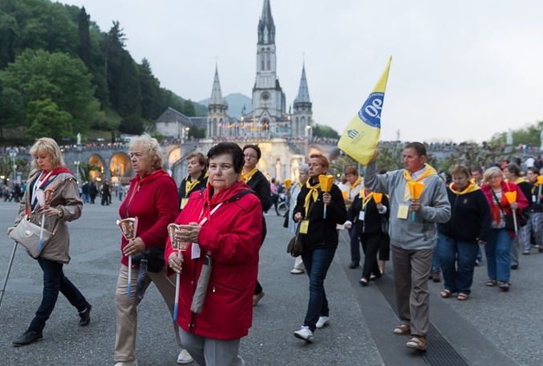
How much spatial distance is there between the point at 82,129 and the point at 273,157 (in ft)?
102

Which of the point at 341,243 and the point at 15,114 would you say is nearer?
the point at 341,243

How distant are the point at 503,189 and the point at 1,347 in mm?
7138

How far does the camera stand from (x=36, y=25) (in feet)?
250

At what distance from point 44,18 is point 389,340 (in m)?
92.0

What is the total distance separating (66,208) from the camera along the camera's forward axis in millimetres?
4166

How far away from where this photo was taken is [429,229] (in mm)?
4428

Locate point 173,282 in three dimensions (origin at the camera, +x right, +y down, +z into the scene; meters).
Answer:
(-0.81, 0.83, 3.60)

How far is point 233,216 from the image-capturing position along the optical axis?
8.10ft

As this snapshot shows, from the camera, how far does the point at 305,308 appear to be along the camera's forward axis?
5.41m

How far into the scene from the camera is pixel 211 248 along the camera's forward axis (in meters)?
2.33

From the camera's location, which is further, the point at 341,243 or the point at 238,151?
the point at 341,243

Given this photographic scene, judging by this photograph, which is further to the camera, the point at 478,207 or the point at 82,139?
the point at 82,139

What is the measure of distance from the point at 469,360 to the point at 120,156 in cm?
6972

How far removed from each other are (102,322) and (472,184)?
515 centimetres

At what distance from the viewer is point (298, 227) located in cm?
471

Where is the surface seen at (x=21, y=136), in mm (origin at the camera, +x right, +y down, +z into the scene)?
(-38092, -7115, 66775)

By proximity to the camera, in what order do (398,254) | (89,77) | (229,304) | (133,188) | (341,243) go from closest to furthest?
(229,304)
(133,188)
(398,254)
(341,243)
(89,77)

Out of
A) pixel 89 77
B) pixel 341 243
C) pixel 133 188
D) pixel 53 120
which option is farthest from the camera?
pixel 89 77

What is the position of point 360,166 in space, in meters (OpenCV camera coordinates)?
(6.26, -1.15, 30.32)

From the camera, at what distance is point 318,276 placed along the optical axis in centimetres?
440

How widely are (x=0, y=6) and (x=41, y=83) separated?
1037 inches

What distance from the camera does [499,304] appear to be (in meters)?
5.80
